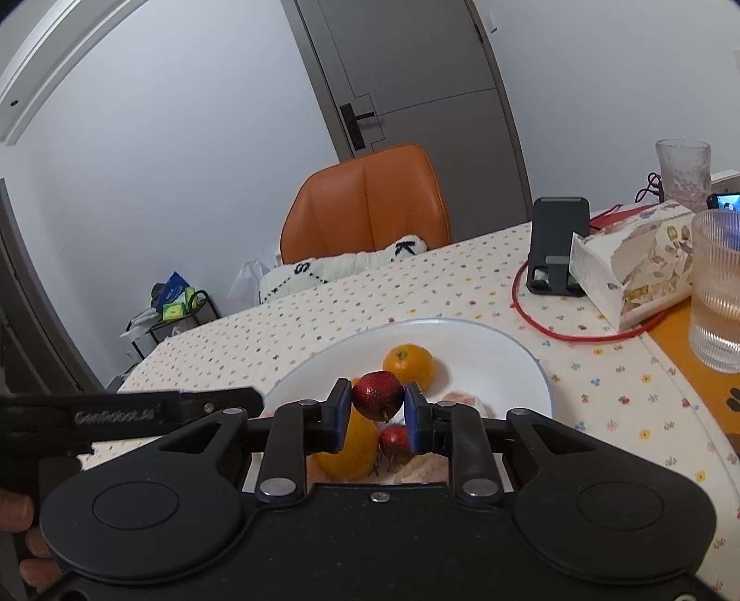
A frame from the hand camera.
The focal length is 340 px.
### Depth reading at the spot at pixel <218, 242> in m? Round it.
1.8 m.

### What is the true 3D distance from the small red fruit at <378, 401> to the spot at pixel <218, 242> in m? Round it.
1.9 m.

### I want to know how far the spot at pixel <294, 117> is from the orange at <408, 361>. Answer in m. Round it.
1.6 m.

